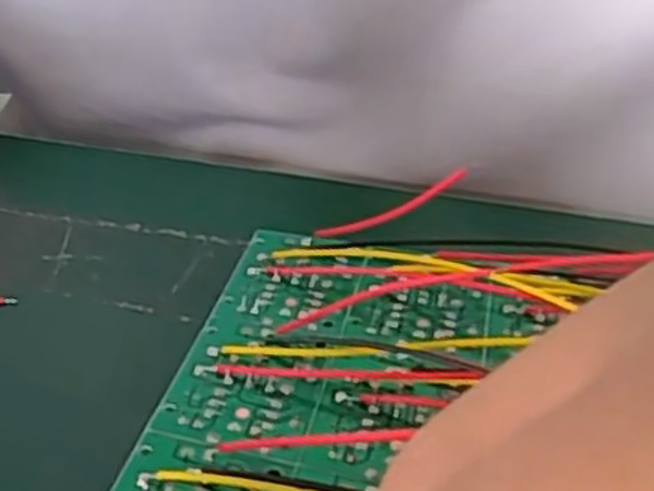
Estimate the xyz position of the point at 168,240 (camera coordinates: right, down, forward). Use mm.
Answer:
(-41, -1, 235)

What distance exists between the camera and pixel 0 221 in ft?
0.79

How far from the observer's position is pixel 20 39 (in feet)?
0.97

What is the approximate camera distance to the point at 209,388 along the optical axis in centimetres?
16.2

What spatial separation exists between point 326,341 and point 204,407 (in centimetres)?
3.0

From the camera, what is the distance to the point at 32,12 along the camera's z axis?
0.28m

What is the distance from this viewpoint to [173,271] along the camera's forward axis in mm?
222

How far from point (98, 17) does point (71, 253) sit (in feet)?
0.31

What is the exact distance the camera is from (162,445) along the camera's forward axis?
14.9 cm

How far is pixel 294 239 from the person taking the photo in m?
0.21

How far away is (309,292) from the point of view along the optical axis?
19.1 centimetres

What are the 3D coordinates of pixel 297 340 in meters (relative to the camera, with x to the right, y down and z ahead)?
(-0.006, 0.018, 0.178)

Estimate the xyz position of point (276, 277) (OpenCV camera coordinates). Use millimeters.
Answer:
(-11, 7, 195)

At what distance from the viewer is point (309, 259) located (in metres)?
0.20
